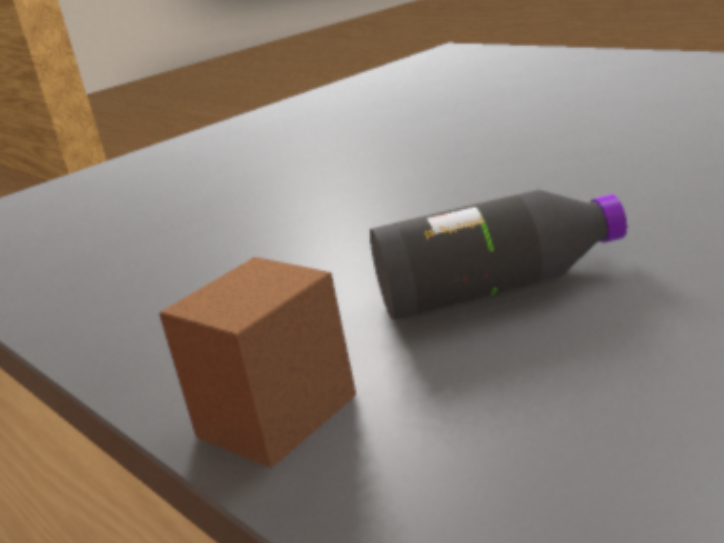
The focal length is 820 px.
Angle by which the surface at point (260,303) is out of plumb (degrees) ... 89
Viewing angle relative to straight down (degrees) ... 65
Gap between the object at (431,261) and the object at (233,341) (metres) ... 0.059
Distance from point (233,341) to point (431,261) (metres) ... 0.150
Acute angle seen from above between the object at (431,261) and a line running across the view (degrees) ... 11
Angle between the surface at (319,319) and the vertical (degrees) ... 0
